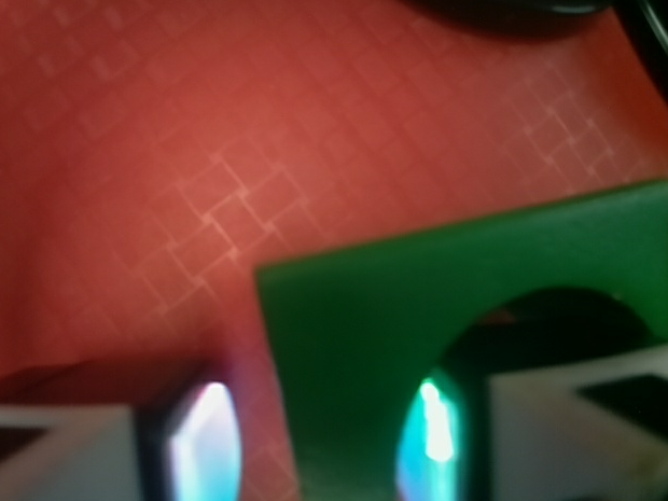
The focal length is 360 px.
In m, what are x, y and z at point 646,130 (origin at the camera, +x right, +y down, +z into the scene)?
(0.083, -0.032, 0.089)

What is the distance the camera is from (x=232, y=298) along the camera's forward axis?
0.223ft

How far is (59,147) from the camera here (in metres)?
0.06

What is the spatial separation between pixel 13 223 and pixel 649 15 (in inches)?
6.57

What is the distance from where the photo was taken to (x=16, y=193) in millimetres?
62

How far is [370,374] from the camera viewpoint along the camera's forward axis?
64mm

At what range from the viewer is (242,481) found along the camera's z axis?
66mm

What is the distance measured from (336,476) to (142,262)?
2.16 inches

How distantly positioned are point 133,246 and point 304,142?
0.129 feet

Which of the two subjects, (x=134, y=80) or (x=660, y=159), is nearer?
(x=134, y=80)

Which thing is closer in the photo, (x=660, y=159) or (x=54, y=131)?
(x=54, y=131)

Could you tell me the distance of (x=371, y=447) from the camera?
6.5cm

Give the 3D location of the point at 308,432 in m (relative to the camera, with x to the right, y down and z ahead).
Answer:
(-0.005, 0.034, 0.064)

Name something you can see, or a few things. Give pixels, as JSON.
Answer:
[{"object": "small dark green arch-shaped block", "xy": [419, 314]}]

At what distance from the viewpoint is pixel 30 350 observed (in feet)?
0.20

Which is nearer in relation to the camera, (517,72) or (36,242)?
(36,242)

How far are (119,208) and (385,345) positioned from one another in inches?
2.23

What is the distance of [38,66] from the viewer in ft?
0.21
